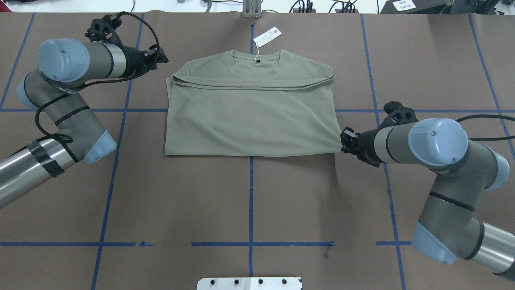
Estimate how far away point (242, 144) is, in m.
0.845
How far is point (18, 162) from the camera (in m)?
0.528
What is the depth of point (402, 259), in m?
0.749
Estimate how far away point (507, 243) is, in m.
0.464
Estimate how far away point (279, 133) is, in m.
0.860
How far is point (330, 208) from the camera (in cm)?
79.3
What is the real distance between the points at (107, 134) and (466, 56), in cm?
115.6
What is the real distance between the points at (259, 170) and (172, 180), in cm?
25.6
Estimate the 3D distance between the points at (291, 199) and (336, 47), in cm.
56.1
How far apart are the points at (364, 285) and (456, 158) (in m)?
0.440
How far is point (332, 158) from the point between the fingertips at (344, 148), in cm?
7.9
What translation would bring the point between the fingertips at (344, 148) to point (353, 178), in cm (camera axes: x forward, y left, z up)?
4.7, -4.0, -8.7
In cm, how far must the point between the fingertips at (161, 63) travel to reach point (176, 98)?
11.6
